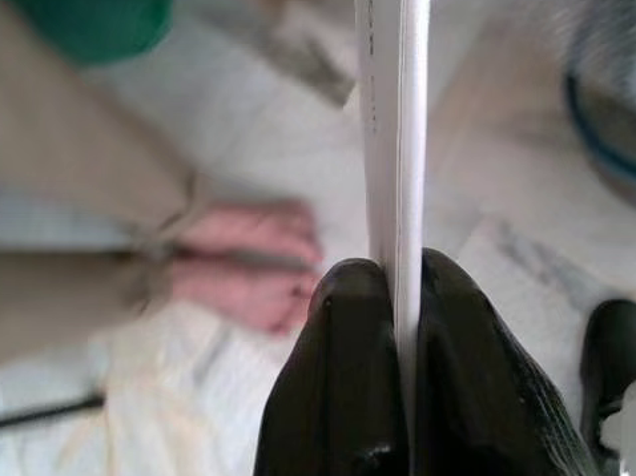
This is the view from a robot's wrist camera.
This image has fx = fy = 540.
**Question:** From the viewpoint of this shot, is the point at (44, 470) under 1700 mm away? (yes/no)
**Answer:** yes

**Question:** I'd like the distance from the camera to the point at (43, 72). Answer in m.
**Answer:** ~0.369 m

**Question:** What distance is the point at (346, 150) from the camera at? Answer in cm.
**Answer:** ~70.5 cm

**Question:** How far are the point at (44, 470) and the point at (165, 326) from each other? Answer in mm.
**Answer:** ~292 mm

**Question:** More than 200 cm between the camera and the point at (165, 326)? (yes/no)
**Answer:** no

